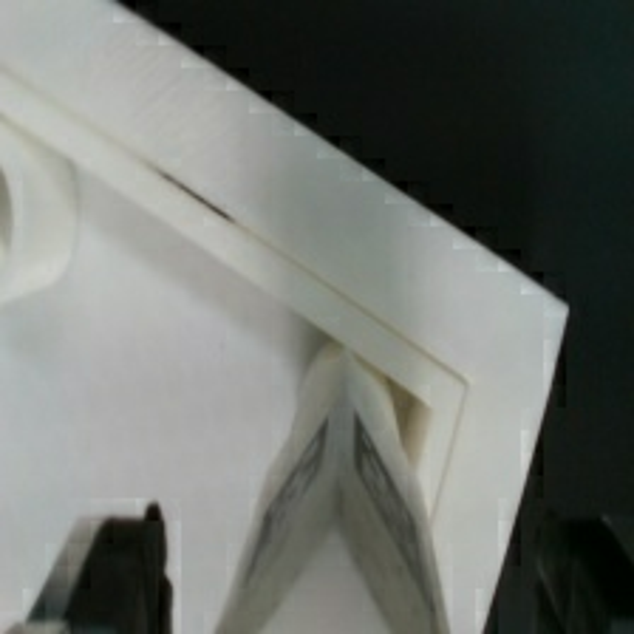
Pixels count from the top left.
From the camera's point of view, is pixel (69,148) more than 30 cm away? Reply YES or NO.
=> NO
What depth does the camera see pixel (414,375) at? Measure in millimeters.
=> Its depth is about 120 mm.
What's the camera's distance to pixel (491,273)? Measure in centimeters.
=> That's 11.7 cm.
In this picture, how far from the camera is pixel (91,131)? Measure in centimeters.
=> Its depth is about 12.1 cm.
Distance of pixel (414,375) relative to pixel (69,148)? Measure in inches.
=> About 3.9 in, straight-line.
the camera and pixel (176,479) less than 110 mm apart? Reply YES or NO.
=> NO
